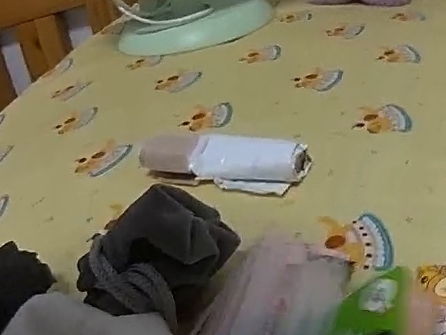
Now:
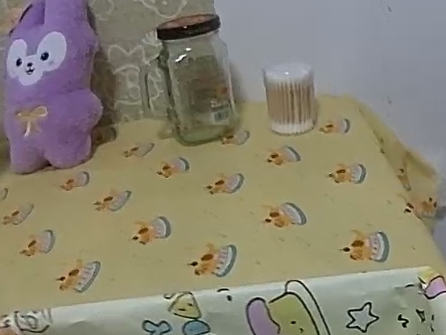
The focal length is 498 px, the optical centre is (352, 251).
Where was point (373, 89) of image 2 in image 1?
out of view
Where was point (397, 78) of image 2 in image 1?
out of view
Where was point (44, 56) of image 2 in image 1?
out of view
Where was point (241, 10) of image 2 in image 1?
out of view
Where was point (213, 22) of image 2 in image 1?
out of view
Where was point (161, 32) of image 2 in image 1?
out of view
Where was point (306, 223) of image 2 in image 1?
out of view
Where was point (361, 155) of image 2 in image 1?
out of view
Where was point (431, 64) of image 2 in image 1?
out of view
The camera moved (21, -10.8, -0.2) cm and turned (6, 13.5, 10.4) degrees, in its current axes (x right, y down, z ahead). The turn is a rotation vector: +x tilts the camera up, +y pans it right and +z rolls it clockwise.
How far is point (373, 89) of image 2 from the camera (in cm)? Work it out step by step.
Same point in image 1: out of view, so can't triangulate
Depth ≈ 66.1 cm
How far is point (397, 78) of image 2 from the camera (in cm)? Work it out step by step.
Same point in image 1: out of view, so can't triangulate
Depth ≈ 65.8 cm
